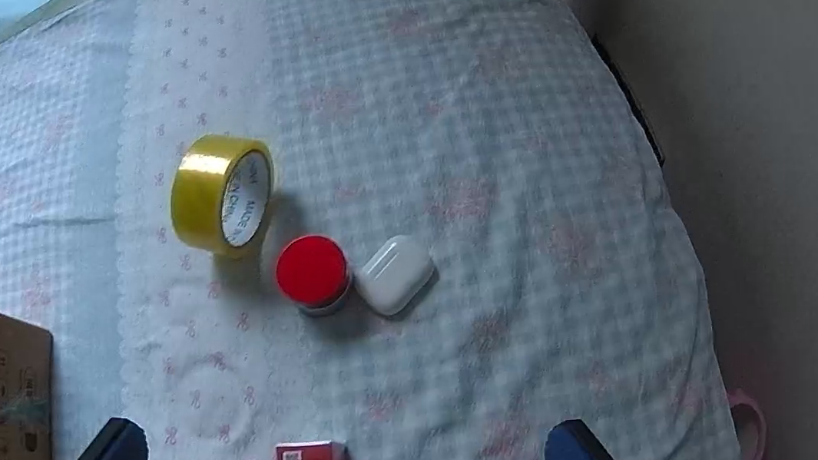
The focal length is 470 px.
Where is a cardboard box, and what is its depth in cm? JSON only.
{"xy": [17, 380], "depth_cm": 34.7}
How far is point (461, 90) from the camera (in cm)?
39.2
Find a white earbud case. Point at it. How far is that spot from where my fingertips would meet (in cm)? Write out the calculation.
Where the fingertips would meet: at (347, 421), depth ≈ 12.9 cm
White earbud case: at (395, 274), depth ≈ 34.7 cm
Forward = object depth − fingertip depth = 34.7 − 12.9 = 21.8 cm
Right of the fingertips ≈ 3.7 cm
Down from the fingertips ≈ -4.9 cm
Distance = √(forward² + right² + down²) = √(21.8² + 3.7² + (-4.9)²) = 22.6 cm
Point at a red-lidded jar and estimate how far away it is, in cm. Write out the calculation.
Location: (312, 273)
Opposite edges: (290, 242), (335, 303)
Size in pixels = √((335 − 290)² + (303 − 242)²) = 76 px
Physical size ≈ 5.7 cm
Distance = focal length × physical size ÷ size in pixels = 470 × 5.7 ÷ 76 = 35.2 cm
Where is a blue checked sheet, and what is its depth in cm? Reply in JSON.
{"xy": [497, 111], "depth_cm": 38.1}
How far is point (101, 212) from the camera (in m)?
0.430
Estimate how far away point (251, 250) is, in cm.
39.0
